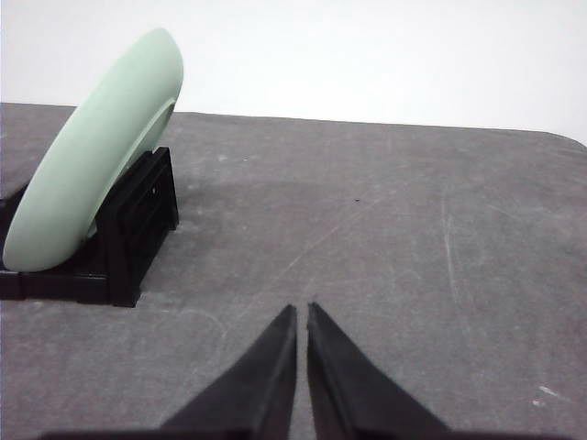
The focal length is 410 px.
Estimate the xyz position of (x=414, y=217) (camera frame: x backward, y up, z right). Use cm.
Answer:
(-42.8, 0.1, 11.6)

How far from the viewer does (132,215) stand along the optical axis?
290 mm

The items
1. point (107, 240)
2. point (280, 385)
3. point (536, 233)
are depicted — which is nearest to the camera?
point (280, 385)

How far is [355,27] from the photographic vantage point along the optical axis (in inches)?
24.89

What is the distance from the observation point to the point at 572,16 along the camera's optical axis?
2.017ft

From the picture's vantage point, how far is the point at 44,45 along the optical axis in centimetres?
65.2

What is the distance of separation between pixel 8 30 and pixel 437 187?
68.6 cm

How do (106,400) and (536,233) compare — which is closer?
(106,400)

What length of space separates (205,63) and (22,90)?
31.3 cm

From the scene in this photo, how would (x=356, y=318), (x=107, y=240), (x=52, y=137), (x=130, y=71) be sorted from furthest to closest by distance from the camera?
(x=52, y=137), (x=356, y=318), (x=107, y=240), (x=130, y=71)

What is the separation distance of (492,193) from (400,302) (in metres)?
0.24

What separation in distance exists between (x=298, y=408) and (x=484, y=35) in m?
0.62

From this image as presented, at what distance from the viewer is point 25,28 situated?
2.101 ft

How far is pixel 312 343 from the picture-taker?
101 mm

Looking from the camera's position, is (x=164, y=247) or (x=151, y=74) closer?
(x=151, y=74)

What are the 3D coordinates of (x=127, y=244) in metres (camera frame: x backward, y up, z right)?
(-0.283, -0.017, -0.119)

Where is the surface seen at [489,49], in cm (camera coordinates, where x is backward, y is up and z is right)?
(-64.2, 26.0, 28.9)

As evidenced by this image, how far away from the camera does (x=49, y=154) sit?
0.693 ft

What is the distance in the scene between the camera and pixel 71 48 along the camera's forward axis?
654 mm

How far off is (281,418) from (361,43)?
0.64 meters

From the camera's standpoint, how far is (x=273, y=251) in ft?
1.20

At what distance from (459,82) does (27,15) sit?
2.226 ft
